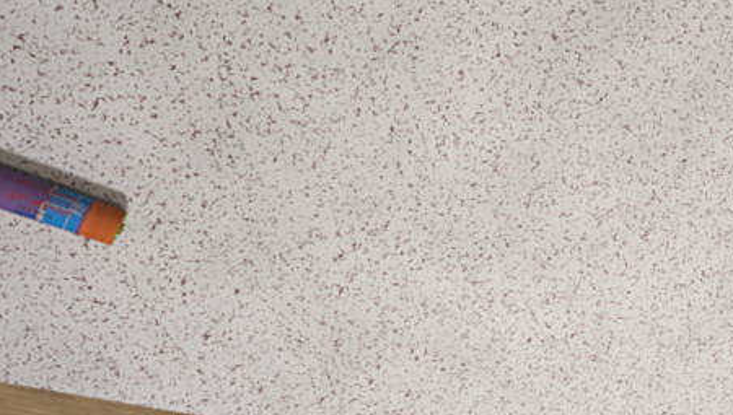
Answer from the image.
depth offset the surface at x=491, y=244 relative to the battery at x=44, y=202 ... 6 cm.
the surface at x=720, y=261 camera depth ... 40 cm.
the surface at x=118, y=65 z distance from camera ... 30 cm.
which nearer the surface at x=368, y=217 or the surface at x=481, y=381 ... The surface at x=368, y=217.
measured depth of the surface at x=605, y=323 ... 40 cm.
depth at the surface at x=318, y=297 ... 37 cm.
